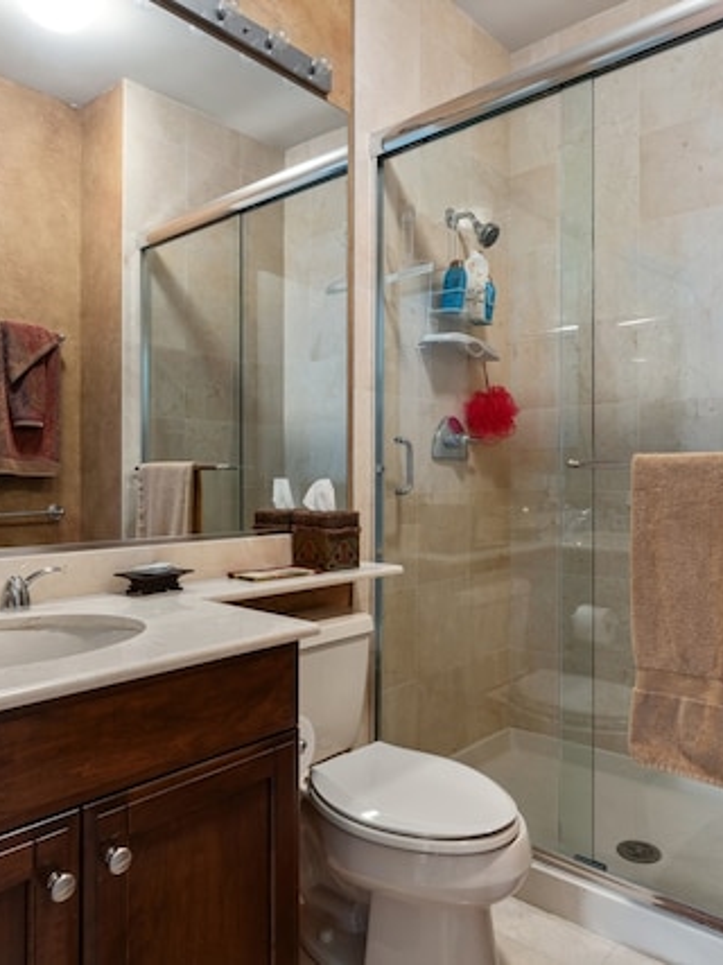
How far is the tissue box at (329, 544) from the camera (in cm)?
172.8
